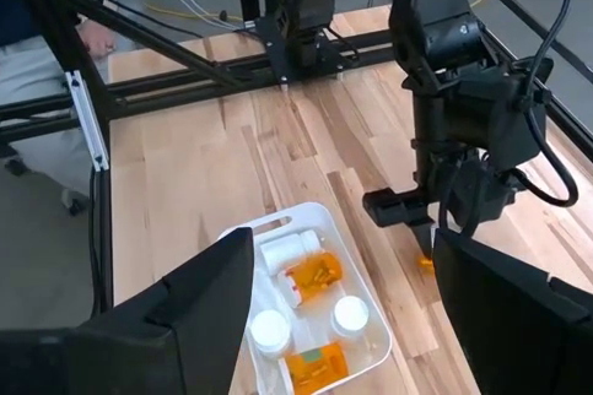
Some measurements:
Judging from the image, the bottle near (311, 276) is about 8 cm long.
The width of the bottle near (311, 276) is 4 cm.
